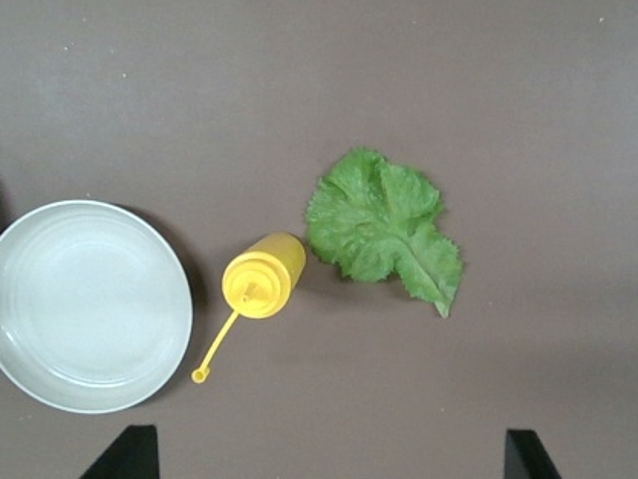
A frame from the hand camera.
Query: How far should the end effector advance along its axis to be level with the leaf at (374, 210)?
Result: Around 0.377 meters.
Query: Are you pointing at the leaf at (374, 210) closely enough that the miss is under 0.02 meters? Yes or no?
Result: No.
